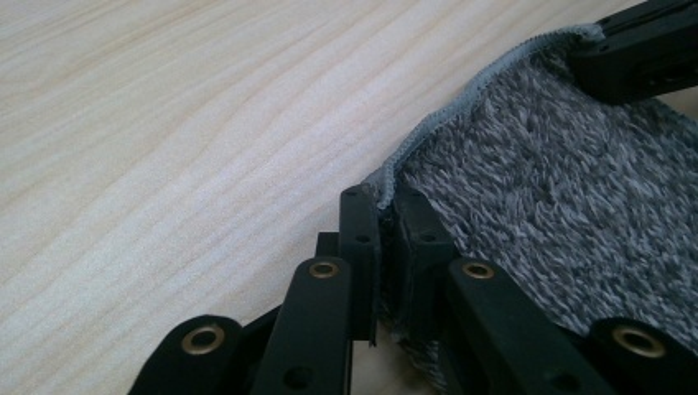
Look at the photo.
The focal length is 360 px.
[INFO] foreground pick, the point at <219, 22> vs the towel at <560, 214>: the towel at <560, 214>
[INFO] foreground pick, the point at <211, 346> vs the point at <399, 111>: the point at <211, 346>
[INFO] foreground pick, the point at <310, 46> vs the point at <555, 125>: the point at <555, 125>
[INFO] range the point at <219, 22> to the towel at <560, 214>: 0.149 m
